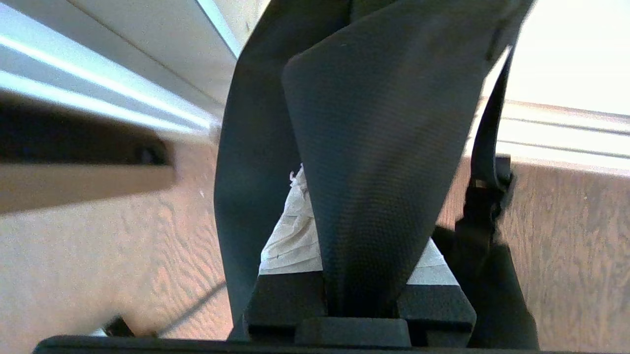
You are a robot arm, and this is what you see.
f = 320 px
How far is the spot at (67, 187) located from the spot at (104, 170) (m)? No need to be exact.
0.06

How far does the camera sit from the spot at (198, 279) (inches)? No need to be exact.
25

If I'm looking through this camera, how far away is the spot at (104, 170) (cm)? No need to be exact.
38

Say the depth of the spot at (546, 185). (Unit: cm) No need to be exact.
64

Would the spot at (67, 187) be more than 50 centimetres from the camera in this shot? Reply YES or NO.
NO.

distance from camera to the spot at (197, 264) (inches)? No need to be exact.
25

